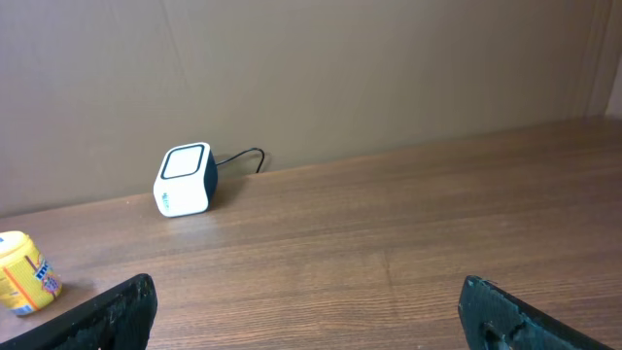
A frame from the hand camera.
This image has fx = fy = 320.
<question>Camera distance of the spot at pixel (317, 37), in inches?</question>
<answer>21.5in</answer>
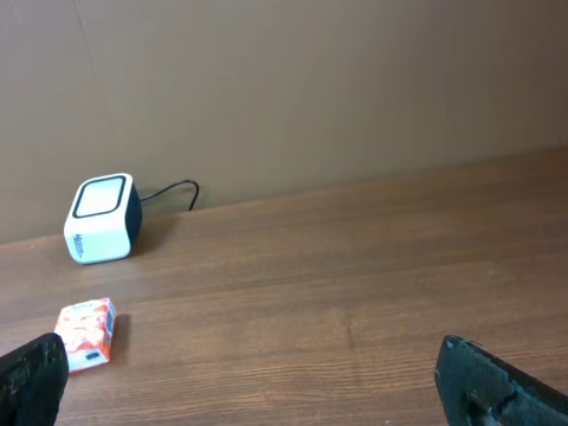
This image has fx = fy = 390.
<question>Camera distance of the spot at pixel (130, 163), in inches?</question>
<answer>24.0in</answer>
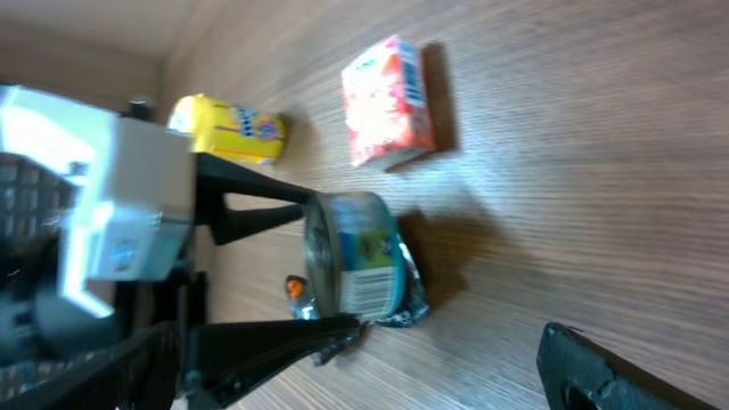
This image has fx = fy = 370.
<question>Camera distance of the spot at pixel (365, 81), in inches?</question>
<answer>9.4in</answer>
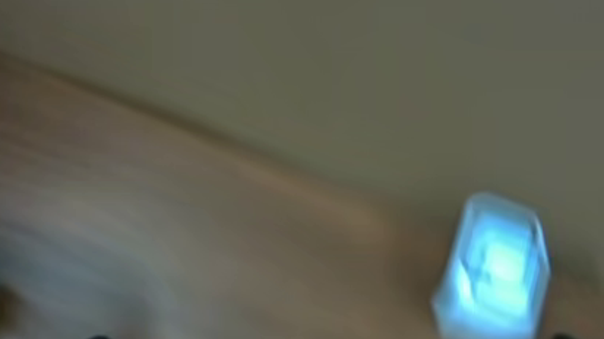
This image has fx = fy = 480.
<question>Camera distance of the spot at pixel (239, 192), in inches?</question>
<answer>24.6in</answer>
